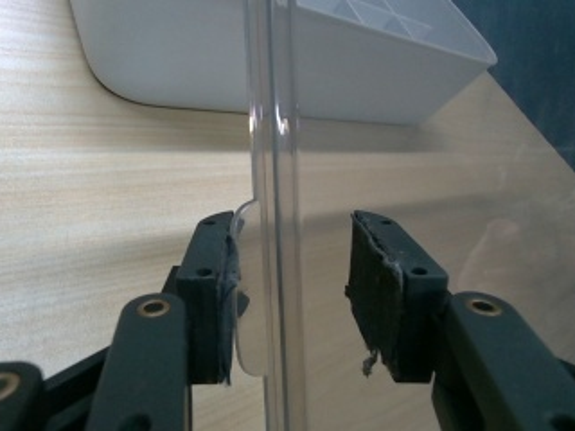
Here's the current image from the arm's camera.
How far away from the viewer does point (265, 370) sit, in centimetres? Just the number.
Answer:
9.5
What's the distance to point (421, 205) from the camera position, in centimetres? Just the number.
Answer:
19.7
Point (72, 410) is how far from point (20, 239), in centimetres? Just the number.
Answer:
10.6
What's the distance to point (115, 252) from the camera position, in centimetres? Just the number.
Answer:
15.6
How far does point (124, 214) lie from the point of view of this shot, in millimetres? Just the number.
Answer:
167
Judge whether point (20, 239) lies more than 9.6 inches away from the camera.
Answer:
no
